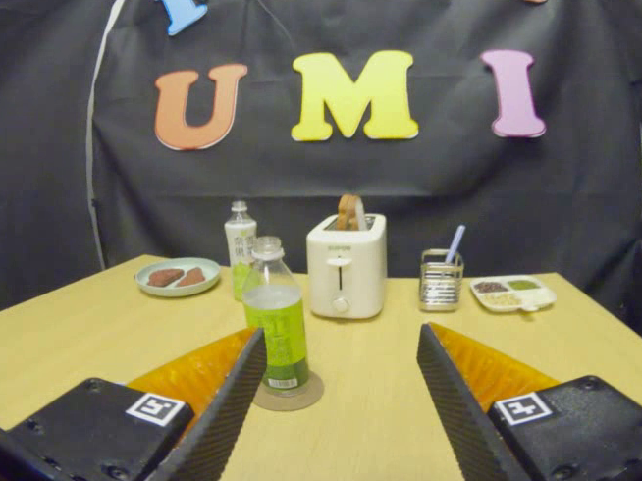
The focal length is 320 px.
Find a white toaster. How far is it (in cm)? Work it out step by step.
Pixel: (347, 255)
Edges: (308, 267), (386, 265)
Apparent size = sqrt((386 - 308)^2 + (267 - 265)^2) = 78 px
Actual size: about 12.7 cm
Distance from the camera = focal length * actual size / apparent size = 320 * 12.7 / 78 = 52.1 cm
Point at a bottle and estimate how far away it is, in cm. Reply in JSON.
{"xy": [273, 293], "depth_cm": 27.8}
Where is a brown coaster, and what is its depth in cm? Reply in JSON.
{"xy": [282, 402], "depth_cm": 27.4}
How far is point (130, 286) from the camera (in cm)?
57.3
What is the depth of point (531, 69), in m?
0.667
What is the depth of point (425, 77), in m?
0.738
